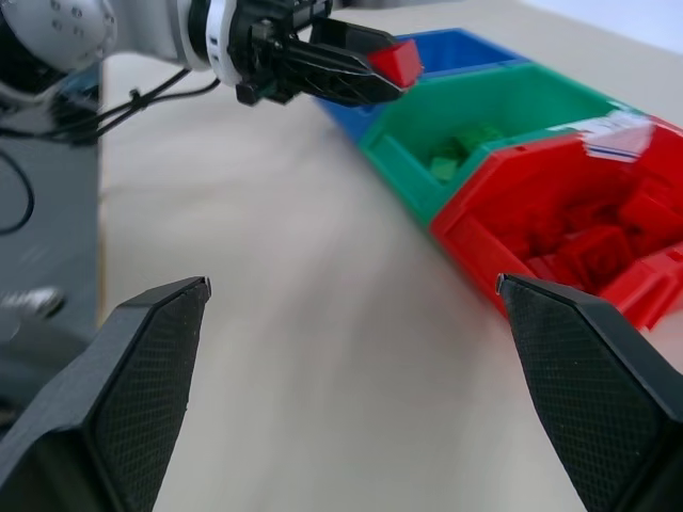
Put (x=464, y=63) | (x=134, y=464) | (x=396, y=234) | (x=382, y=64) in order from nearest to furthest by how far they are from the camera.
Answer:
(x=134, y=464), (x=382, y=64), (x=396, y=234), (x=464, y=63)

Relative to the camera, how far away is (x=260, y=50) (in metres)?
0.240

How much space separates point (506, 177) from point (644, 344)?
22.4cm

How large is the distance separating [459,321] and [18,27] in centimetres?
31.8

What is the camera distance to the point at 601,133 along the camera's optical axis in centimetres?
29.0

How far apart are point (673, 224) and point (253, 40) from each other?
0.956 ft

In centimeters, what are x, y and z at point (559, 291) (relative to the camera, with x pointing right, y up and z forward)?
(4.4, -0.7, 8.3)

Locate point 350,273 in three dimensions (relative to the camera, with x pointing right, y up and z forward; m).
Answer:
(0.011, -0.014, 0.296)

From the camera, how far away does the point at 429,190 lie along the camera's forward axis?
297 millimetres

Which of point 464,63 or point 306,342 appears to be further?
point 464,63

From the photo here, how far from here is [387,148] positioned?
1.121 feet

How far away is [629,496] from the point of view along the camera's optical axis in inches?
2.38

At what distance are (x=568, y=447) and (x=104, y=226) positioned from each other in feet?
1.133

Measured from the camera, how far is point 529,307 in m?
0.089

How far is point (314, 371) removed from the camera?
24.0 cm

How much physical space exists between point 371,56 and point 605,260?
0.189m

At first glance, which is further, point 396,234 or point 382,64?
point 396,234

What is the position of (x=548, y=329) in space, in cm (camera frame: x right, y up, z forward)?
(4.1, -1.5, 8.1)

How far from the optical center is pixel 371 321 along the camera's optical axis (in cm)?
26.6

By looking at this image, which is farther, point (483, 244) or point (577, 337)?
point (483, 244)

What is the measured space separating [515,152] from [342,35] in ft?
0.439

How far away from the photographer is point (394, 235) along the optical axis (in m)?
0.323

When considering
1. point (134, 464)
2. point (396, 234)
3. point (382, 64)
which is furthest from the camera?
point (396, 234)
